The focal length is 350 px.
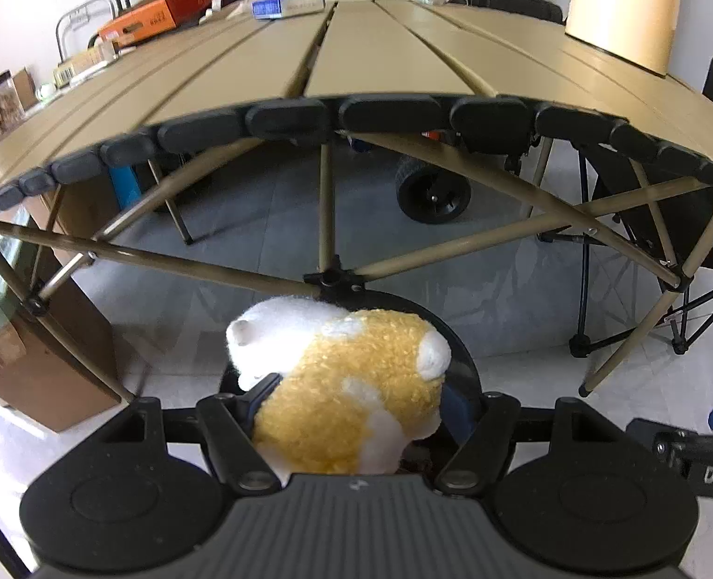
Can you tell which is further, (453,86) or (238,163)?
(238,163)

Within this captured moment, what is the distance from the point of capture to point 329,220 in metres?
0.312

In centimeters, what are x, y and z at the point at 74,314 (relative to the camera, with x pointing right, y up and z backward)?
(-52.6, -4.6, -49.0)

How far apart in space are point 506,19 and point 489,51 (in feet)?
0.993

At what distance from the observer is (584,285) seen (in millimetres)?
559

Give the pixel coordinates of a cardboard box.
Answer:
(40, 364)

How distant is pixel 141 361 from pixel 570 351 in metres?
0.846

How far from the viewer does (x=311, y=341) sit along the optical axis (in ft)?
0.437

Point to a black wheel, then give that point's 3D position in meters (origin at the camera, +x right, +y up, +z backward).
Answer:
(432, 196), at (0.165, 0.202, -0.729)

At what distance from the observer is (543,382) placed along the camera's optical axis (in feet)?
1.759

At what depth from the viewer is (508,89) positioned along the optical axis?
0.096m

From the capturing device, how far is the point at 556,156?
1.016 meters

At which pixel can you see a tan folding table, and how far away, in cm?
(362, 61), 12.1 cm

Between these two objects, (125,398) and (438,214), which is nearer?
(125,398)

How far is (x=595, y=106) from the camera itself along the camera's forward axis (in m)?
0.094

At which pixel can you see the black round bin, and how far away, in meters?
[460,350], 0.283 meters

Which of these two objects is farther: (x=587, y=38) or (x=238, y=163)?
(x=238, y=163)

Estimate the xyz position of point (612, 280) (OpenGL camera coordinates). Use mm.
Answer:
(612, 23, -668)

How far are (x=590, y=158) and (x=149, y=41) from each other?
89.6 cm

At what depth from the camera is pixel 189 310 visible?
0.675 meters

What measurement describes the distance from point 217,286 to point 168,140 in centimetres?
66.1
